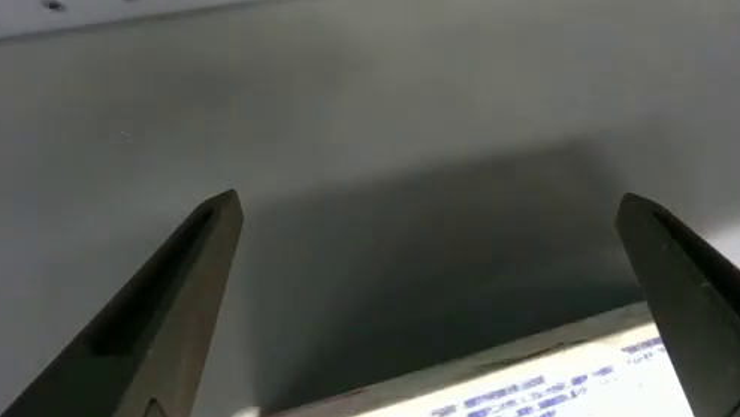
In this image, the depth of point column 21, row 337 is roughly 164 mm.
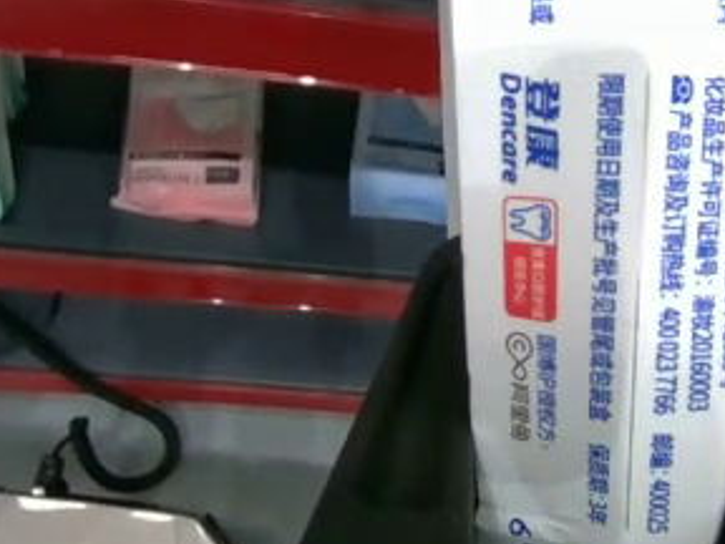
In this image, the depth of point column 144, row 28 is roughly 343 mm.
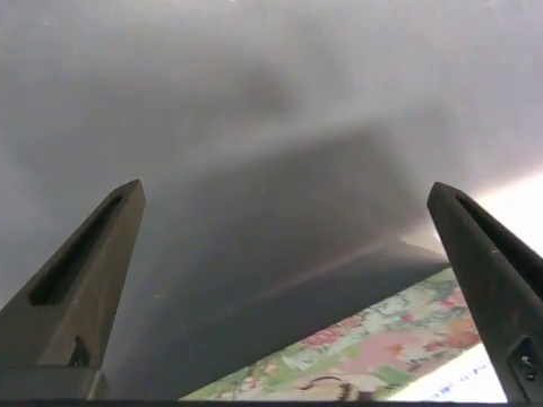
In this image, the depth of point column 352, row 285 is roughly 169 mm.
